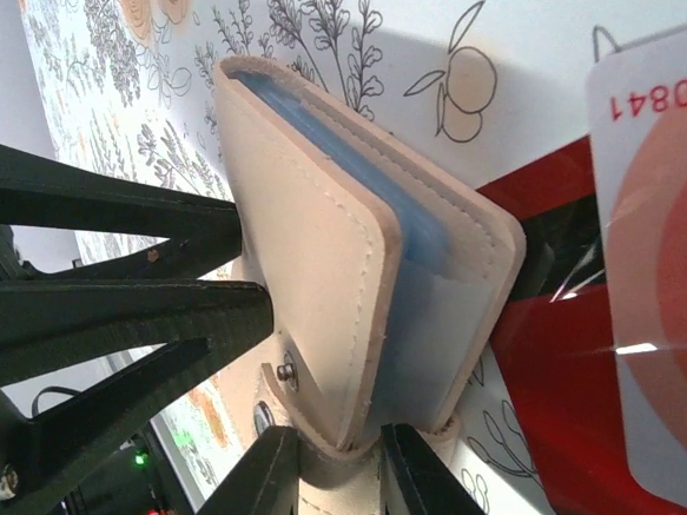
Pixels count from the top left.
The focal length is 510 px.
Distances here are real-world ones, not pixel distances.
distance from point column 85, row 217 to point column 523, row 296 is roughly 4 in
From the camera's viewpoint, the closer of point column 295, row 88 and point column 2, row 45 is point column 295, row 88.
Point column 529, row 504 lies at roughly 3 in from the camera.
